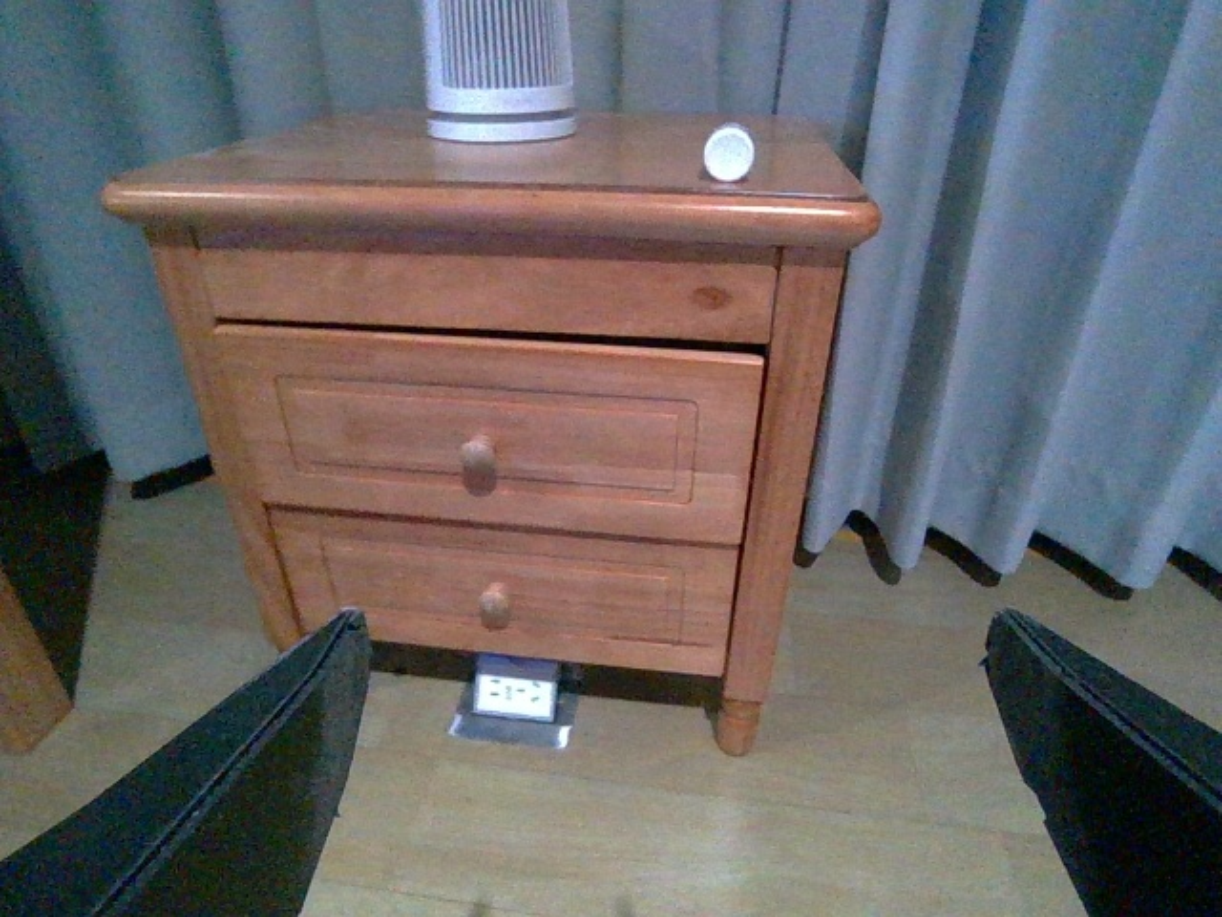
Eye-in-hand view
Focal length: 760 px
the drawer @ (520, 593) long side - 0.374 meters
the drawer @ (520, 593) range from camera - 0.623 meters
